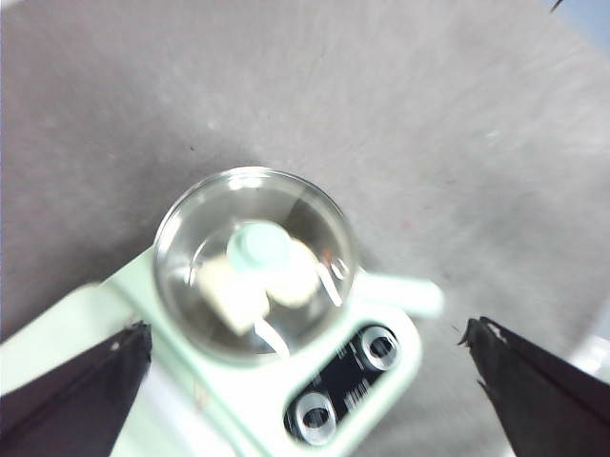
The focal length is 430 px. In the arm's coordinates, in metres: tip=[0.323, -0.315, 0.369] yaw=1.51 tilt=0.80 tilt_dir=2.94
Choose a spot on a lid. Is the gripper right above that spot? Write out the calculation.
Lid: pixel (254, 252)
Going straight down, the gripper lands at: (269, 396)
Error right in the image ~ -0.019 m
Error up in the image ~ 0.081 m
Image right, in the arm's axes = (cos(yaw), sin(yaw)) = (cos(1.51), sin(1.51)) = (0.061, 0.998)
Image up, in the arm's axes = (-sin(yaw), cos(yaw)) = (-0.998, 0.061)
Move = error right * image right + error up * image up = -0.019 * (0.061, 0.998) + 0.081 * (-0.998, 0.061) = (-0.082, -0.014) m
New position = tip + move = (0.323, -0.315) + (-0.082, -0.014) = (0.241, -0.329) m
Length of the move = sqrt((-0.082)**2 + (-0.014)**2) = 0.083 m
Lined up (within 0.02 m)? 0.083 >= 0.02, so no
